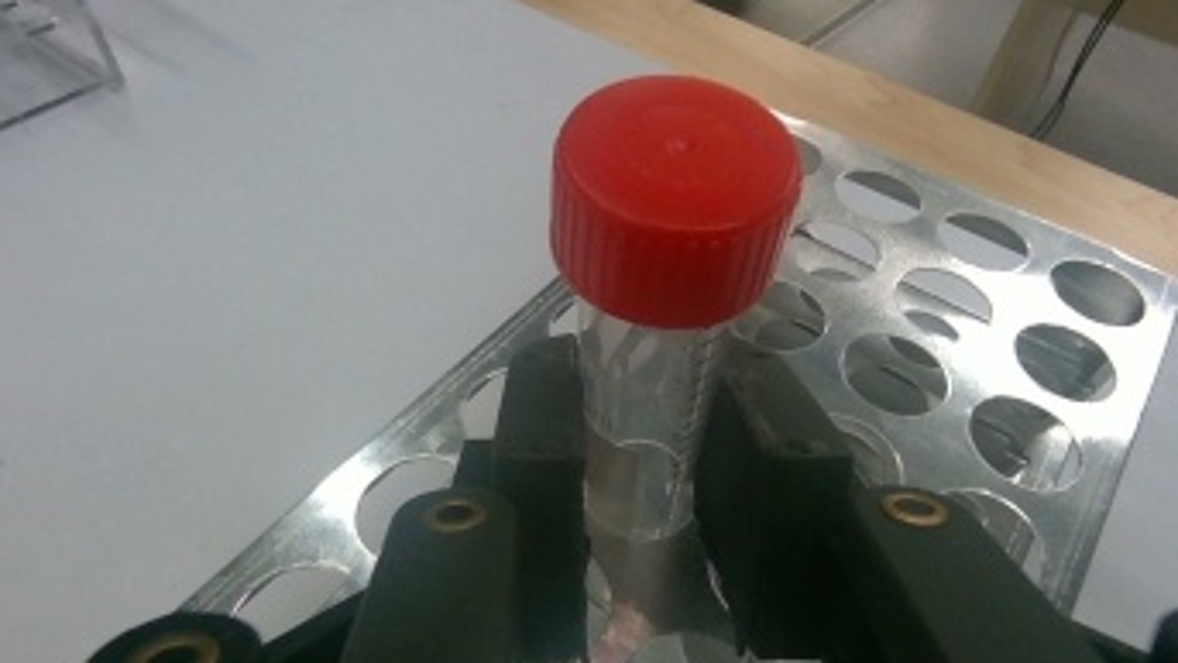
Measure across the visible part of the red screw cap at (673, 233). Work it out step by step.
True span ≈ 2.0 cm
Opposite edges: (668, 328), (682, 78)
Span in pixels = √((682 − 668)² + (328 − 78)²) = 250 px
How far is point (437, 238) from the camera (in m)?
0.253
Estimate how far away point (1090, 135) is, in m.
1.522
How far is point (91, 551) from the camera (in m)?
0.181
